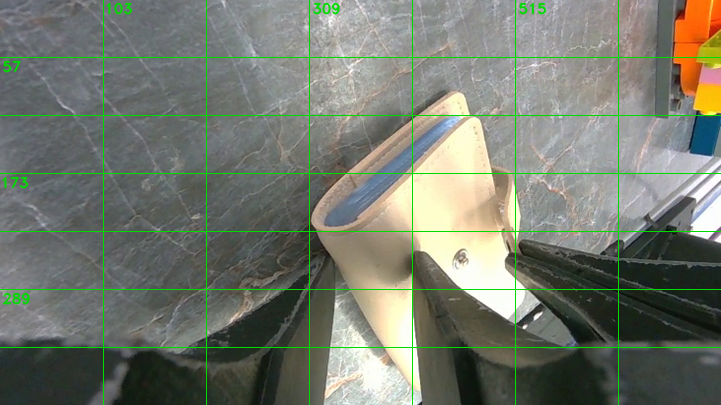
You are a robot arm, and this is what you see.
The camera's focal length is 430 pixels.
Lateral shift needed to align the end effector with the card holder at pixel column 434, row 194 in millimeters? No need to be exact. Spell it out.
Twenty-two millimetres to the right
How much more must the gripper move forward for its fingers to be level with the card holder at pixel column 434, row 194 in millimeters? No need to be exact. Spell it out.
Fifteen millimetres
